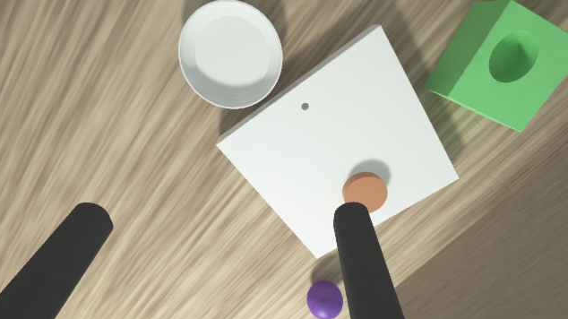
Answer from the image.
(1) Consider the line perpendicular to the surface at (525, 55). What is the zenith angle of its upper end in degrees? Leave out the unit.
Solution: 90
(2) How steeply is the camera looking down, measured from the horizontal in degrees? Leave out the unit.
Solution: 65
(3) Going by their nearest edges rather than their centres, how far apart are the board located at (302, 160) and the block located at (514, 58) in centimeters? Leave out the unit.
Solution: 1.2
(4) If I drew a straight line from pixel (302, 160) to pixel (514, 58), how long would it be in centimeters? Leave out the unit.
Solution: 18.0
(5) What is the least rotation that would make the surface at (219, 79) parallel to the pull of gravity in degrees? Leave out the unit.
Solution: 90
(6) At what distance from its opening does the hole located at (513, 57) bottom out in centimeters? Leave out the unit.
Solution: 1.8
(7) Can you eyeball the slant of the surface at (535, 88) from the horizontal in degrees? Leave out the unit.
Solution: 0
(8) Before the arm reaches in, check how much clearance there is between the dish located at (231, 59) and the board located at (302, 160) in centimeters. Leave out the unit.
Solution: 0.6
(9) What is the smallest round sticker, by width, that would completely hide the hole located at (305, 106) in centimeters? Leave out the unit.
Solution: 0.6
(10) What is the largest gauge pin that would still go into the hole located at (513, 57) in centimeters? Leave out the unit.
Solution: 3.4
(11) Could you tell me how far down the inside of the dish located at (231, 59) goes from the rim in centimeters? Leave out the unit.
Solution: 1.1
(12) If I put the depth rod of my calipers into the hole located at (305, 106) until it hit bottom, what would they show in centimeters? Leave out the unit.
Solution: 0.5
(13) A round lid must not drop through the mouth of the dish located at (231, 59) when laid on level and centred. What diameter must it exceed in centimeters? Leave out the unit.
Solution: 7.5
